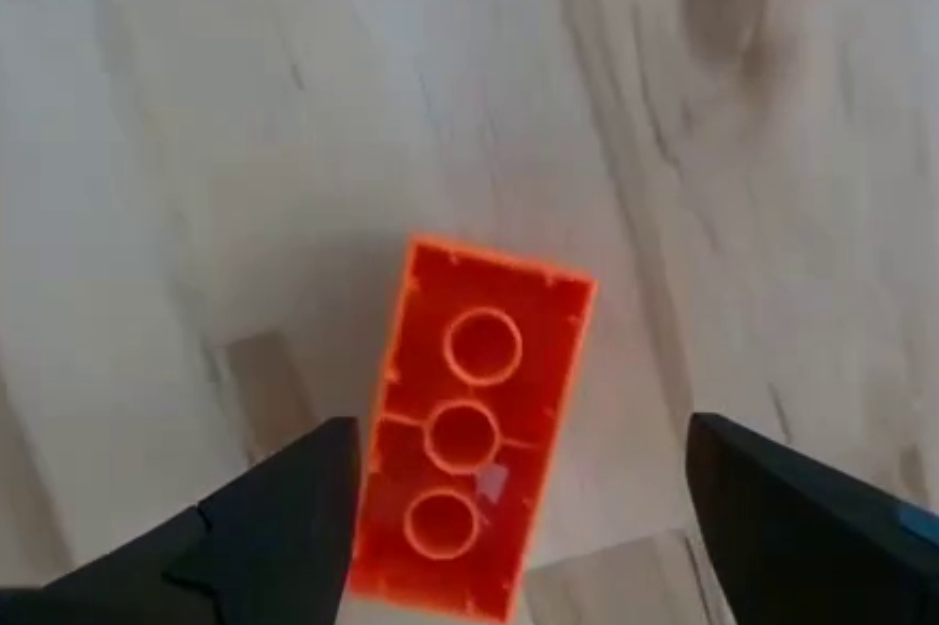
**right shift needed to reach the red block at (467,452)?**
Nope.

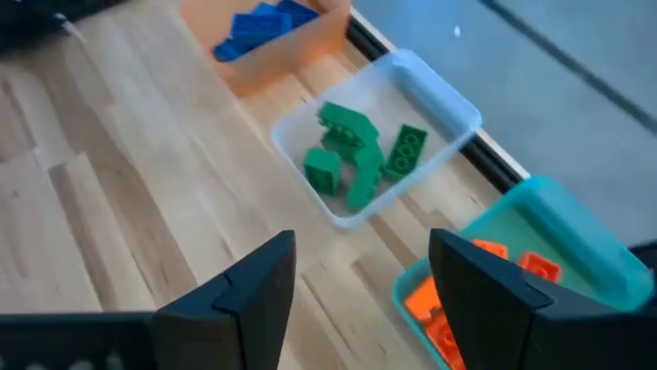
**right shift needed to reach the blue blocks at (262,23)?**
Nope.

